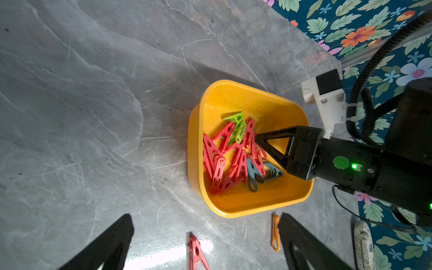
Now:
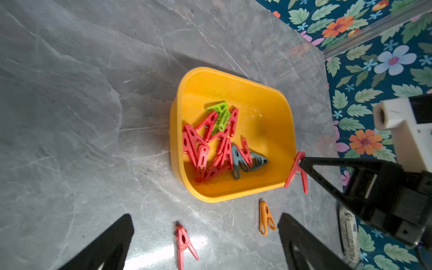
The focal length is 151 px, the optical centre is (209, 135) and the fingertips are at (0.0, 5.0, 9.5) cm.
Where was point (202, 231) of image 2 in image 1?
[215, 243]
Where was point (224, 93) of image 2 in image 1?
[241, 104]
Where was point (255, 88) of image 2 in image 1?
[274, 100]
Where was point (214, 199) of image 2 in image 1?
[229, 214]
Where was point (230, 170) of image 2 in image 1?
[244, 182]
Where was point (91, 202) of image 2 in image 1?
[111, 210]
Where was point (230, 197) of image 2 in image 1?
[245, 213]
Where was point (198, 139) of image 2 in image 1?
[214, 150]
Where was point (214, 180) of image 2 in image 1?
[229, 192]
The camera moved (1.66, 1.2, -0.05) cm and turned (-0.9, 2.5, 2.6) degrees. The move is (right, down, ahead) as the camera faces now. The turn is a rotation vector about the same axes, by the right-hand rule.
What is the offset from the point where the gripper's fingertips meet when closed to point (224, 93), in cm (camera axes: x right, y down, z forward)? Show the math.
Match in image 1: (241, 104)
Lens distortion: small
Corrected for the turn = (241, 104) rotated by (0.9, -2.5, -2.6) degrees = (233, 101)
Parallax in x = 233 − 224 = 9 px, too small to triangulate
Depth by eye ≈ 26.5 cm
Right of the camera ≈ 2.6 cm
Down from the camera ≈ -7.0 cm
Offset = (right, down, depth) − fingertips = (2.6, -7.0, 26.5) − (0.0, 5.0, 9.5) = (2.6, -12.0, 17.0) cm
Between the fingers? no
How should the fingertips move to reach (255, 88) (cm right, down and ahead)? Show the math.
Match in image 1: (274, 100)
Lens distortion: small
Corrected for the turn = (274, 100) rotated by (0.9, -2.5, -2.6) degrees = (265, 95)
Parallax in x = 265 − 255 = 10 px
Pixels from centre = 265 − 209 = 56 px
Depth = (focal length × move right − pixels from centre × move ahead) ÷ parallax = (151 × 1.66 − 56 × (-0.05)) ÷ 10 = (250.66 − (-2.8)) ÷ 10 = 253.46 ÷ 10 = 25.3 cm
Right of the camera ≈ 7.8 cm
Down from the camera ≈ -7.5 cm
Offset = (right, down, depth) − fingertips = (7.8, -7.5, 25.3) − (0.0, 5.0, 9.5) = (7.8, -12.5, 15.8) cm
Between the fingers? no
